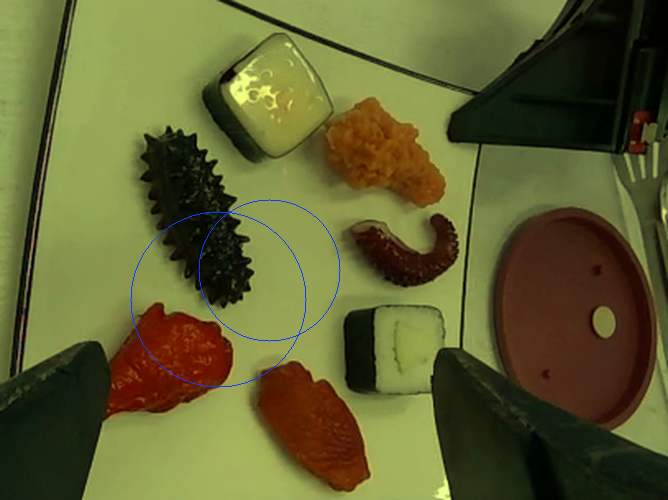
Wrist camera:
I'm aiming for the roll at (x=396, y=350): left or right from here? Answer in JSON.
{"estimate": "right"}
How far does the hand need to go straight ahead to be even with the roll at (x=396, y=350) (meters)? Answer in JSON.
{"estimate_m": 0.082}
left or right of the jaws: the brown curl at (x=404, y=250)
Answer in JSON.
{"estimate": "right"}
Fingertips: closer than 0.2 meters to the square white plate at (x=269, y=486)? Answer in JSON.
{"estimate": true}
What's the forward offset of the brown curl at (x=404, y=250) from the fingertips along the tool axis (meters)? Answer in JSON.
{"estimate_m": 0.133}
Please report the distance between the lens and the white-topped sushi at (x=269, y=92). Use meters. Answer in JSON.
{"estimate_m": 0.267}
